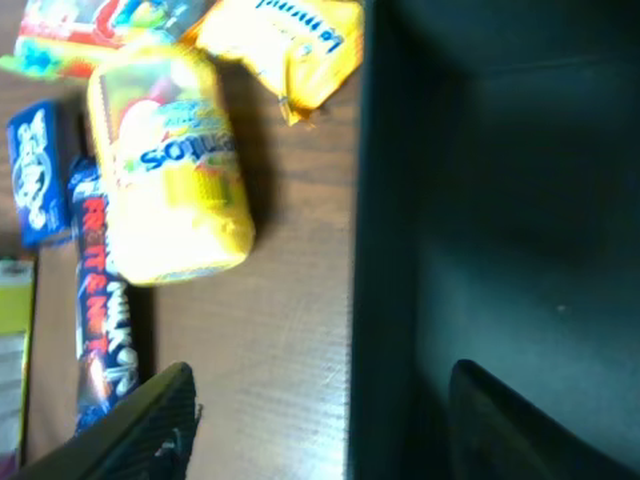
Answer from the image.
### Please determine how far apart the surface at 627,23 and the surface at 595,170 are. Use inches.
1.8 inches

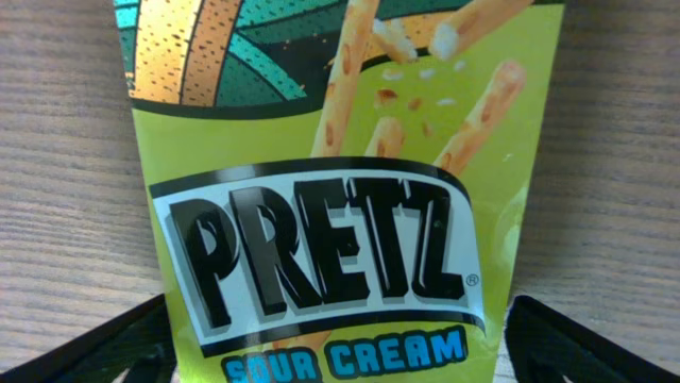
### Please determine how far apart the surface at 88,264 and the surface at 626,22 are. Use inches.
6.5 inches

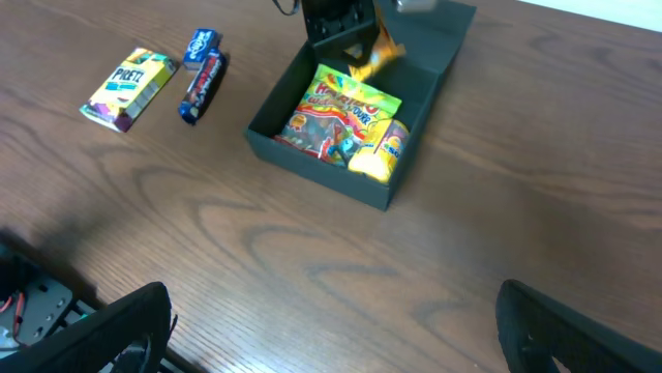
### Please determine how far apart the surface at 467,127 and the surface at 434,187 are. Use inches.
4.3 inches

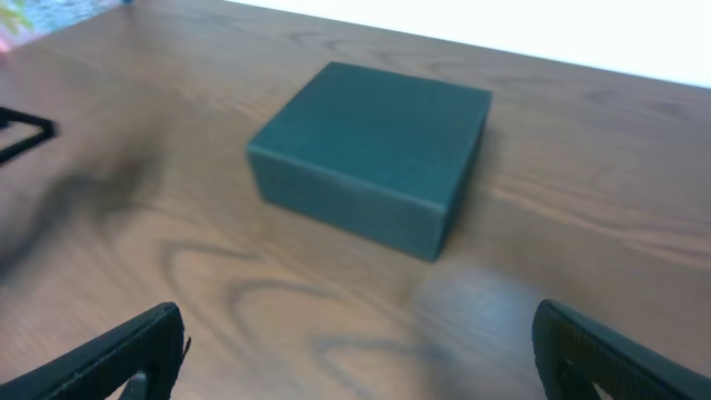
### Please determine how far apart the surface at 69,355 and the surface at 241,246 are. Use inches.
12.1 inches

